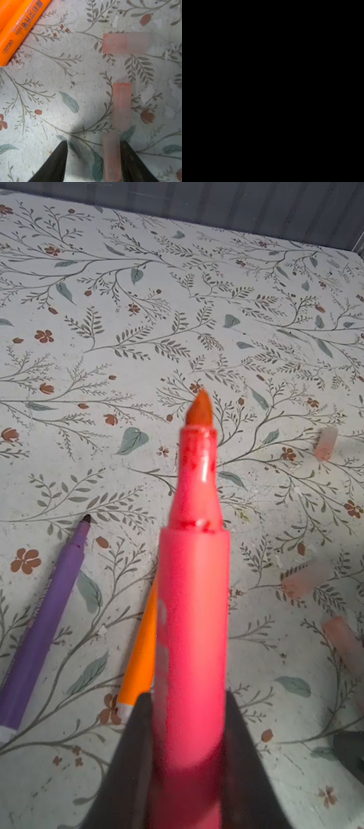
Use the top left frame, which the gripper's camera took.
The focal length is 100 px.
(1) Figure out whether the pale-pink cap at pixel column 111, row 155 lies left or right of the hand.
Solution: right
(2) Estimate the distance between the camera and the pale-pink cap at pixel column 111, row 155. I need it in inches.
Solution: 3.8
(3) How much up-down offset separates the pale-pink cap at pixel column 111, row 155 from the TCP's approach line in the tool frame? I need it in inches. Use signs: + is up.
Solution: -0.3
